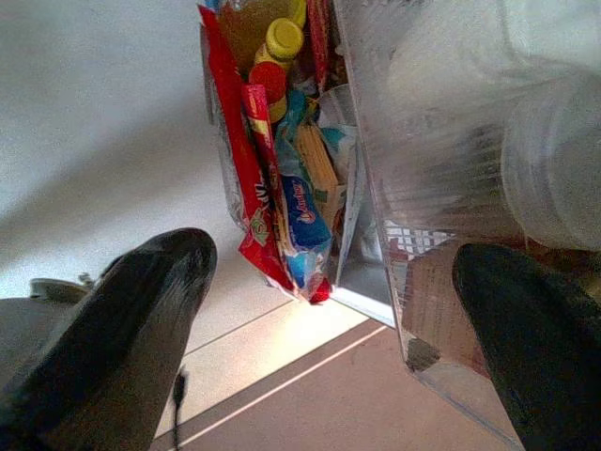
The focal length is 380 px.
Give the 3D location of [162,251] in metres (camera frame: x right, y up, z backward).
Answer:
(-0.028, -0.006, -0.077)

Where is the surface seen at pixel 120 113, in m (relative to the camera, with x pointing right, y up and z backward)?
(-0.283, 0.172, -0.597)

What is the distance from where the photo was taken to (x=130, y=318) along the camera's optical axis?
0.06 meters

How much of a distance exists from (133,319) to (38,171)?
0.63 m

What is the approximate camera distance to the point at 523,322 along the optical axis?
74 mm

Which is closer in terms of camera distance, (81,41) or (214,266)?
(214,266)

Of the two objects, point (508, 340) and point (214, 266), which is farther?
point (214, 266)

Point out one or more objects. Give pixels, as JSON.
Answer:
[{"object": "red snack packet", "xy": [245, 178]}]

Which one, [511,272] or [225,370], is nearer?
[511,272]

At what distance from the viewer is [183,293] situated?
0.08m

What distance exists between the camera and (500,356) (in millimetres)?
82

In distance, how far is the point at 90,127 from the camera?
0.59 meters

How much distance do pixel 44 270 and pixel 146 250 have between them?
0.62 m

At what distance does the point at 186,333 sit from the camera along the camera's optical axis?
0.09m

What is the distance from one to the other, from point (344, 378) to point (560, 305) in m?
0.76

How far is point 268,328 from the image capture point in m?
0.74

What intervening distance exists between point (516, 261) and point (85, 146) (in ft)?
2.11

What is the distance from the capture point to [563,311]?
0.07 meters
